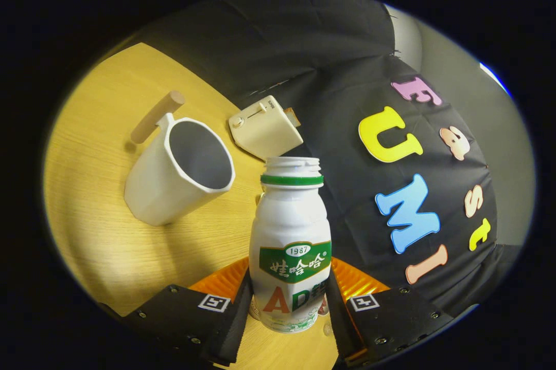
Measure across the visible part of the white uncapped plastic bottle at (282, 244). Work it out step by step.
True size ≈ 5.0 cm
Edge pixels: (249, 244), (331, 244)
Size in the image = 331 - 249 = 82 px
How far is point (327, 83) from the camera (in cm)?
71.1
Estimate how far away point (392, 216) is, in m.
0.620
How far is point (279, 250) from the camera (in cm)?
8.7
